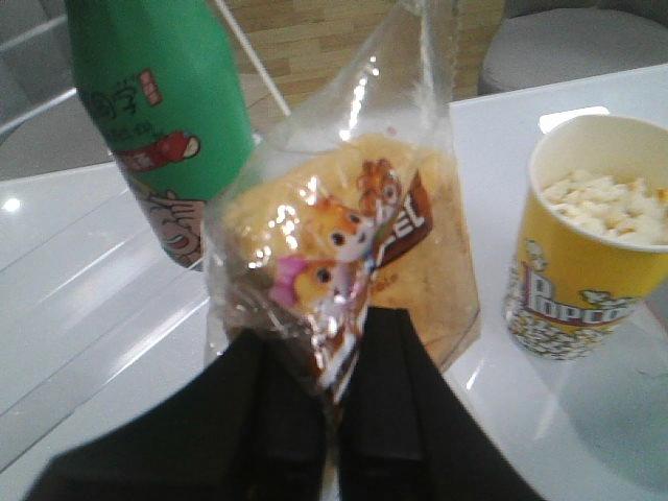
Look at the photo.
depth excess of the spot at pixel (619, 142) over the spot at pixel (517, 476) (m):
0.278
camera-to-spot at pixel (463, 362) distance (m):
0.443
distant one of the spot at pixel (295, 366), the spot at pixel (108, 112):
spot at pixel (108, 112)
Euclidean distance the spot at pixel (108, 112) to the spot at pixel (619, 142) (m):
0.316
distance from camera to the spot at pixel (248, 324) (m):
0.099
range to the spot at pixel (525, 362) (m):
0.438
